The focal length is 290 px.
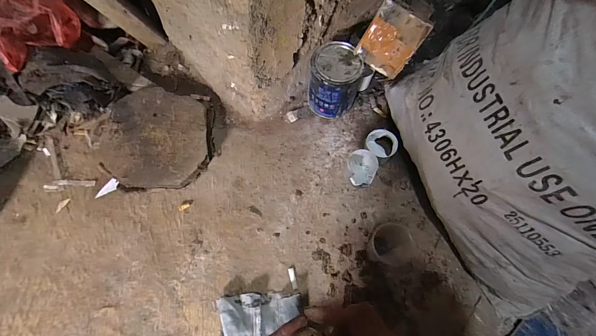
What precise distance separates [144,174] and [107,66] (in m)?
0.306

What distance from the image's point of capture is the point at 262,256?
1.816 ft

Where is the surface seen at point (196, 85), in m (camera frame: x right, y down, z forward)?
(-0.247, -0.201, 0.706)

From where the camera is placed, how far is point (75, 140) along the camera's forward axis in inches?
24.48

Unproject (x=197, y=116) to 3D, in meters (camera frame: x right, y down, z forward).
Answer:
(-0.216, -0.111, 0.628)

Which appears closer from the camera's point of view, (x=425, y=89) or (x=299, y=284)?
(x=425, y=89)

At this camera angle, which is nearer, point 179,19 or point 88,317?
point 88,317

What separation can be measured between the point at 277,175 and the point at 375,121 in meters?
0.271

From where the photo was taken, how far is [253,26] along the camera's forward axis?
460 millimetres

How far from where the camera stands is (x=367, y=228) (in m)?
0.586

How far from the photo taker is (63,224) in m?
0.553

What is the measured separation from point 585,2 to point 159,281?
696 mm

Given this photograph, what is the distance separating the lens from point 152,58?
71.4 cm

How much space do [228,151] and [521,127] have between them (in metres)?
0.509

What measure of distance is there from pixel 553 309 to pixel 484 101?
1.418ft

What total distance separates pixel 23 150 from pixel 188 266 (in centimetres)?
42.7

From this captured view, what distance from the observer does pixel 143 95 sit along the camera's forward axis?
647 millimetres

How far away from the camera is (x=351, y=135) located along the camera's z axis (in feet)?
2.213

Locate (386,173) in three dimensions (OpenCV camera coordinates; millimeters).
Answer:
(194, 12, 641)

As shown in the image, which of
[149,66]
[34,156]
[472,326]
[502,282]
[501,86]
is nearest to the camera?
[501,86]

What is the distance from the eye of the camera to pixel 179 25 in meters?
0.625

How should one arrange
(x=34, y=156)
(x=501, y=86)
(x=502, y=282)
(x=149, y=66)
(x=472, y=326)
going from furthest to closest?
(x=149, y=66), (x=34, y=156), (x=472, y=326), (x=502, y=282), (x=501, y=86)

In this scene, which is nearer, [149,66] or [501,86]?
[501,86]
